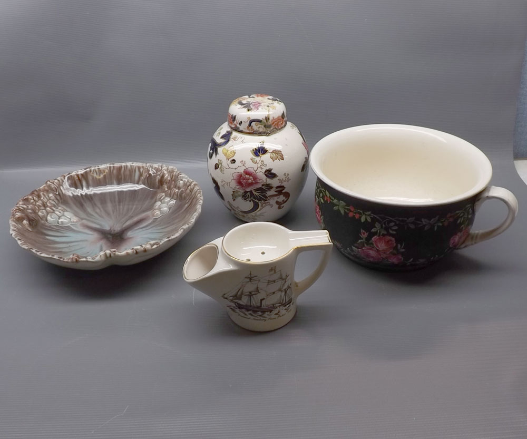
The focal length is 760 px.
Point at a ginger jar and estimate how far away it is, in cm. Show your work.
Position in the image: (257, 159)
Edges: (255, 94), (260, 220)
Span in the image = sqrt((260 - 255)^2 + (220 - 94)^2) = 126 px
Real span: about 16.2 cm
Distance from the camera = focal length * real span / span in the image = 760 * 16.2 / 126 = 97.7 cm
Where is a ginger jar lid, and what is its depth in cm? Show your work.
Position in the image: (257, 114)
Edges: (228, 114), (285, 114)
Span in the image = 285 - 228 = 57 px
Real span: about 7.3 cm
Distance from the camera = focal length * real span / span in the image = 760 * 7.3 / 57 = 97.3 cm
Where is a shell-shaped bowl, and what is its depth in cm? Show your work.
Position in the image: (107, 215)
Edges: (9, 229), (202, 199)
Span in the image = sqrt((202 - 9)^2 + (229 - 199)^2) = 195 px
Real span: about 26.1 cm
Distance from the camera = focal length * real span / span in the image = 760 * 26.1 / 195 = 101.7 cm
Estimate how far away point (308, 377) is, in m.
0.809
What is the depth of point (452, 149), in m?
0.973
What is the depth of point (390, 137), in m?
1.019
